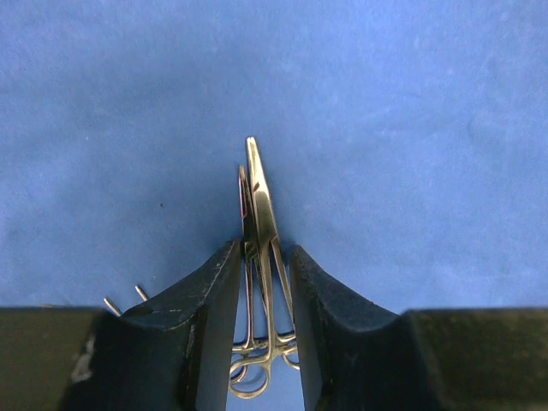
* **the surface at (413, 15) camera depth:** 11.2 cm
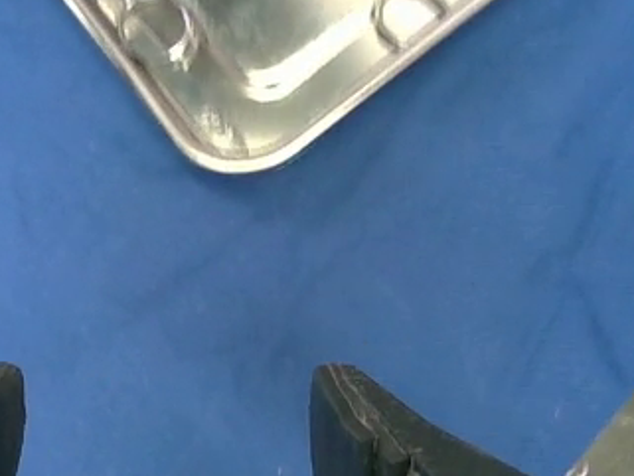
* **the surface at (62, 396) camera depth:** 28.4 cm
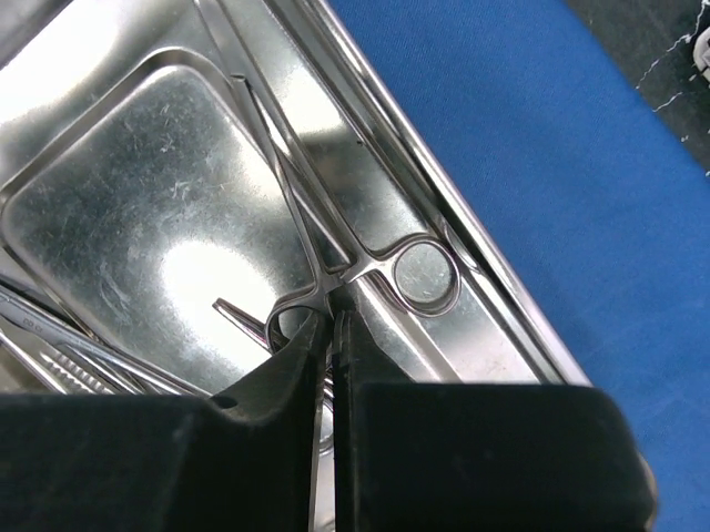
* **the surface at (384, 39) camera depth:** 13.2 cm
